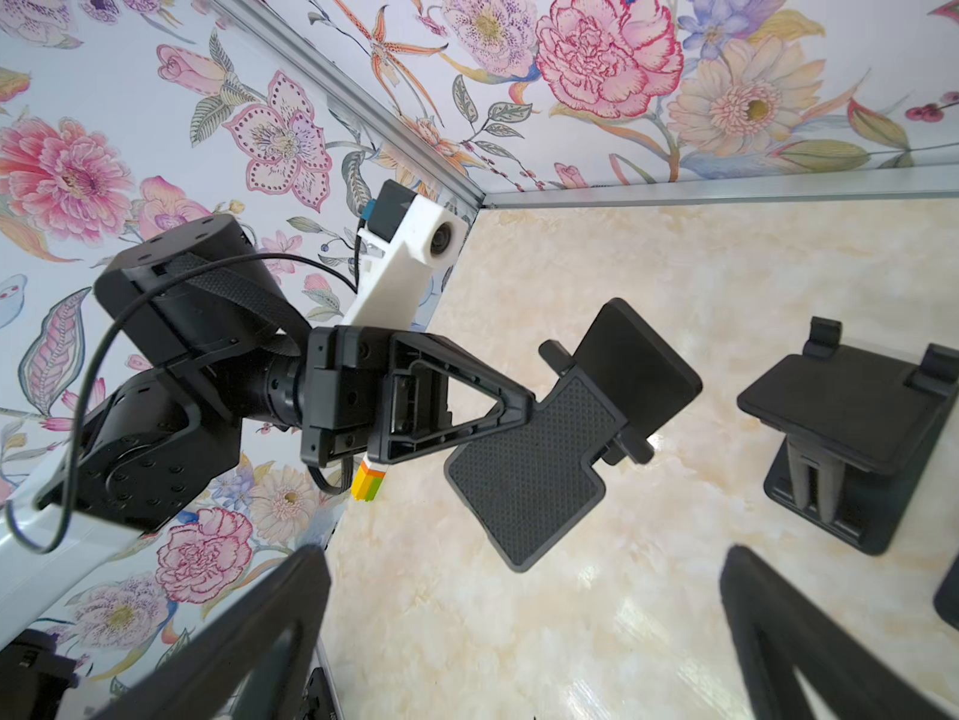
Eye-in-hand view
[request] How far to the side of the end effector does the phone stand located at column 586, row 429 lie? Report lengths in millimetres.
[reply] 27 right
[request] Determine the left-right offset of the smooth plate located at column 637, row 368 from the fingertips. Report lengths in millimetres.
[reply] 62 right
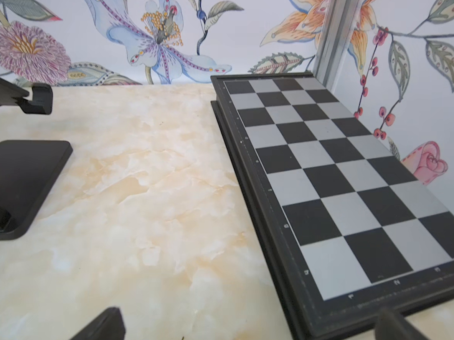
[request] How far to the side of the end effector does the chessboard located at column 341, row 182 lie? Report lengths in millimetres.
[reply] 81 right
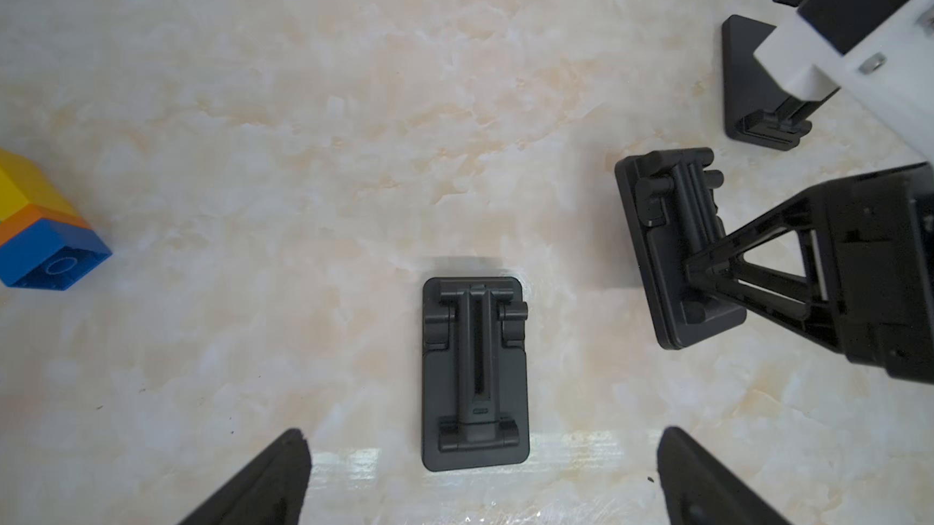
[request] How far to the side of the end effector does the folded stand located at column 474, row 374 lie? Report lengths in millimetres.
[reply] 7 left
